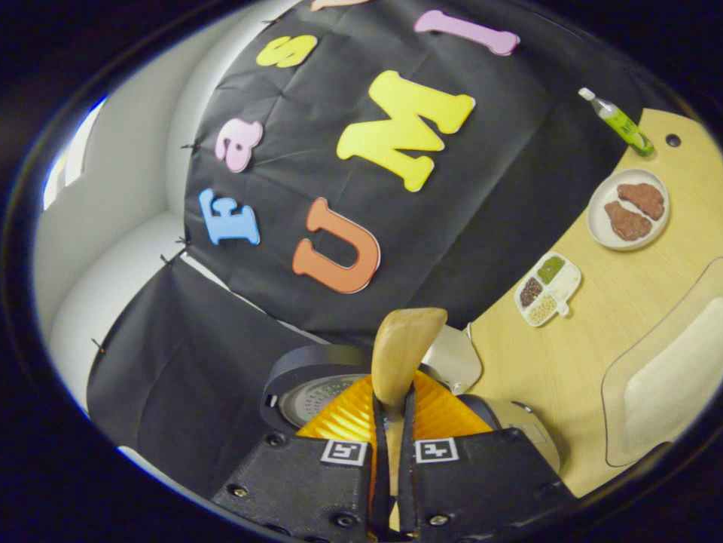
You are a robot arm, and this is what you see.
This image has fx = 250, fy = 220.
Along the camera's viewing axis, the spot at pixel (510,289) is 59.8 cm out.
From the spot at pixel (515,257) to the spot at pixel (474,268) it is 12.6 cm.
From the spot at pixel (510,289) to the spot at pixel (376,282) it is 40.5 cm.
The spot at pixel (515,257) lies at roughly 56.6 cm from the camera.
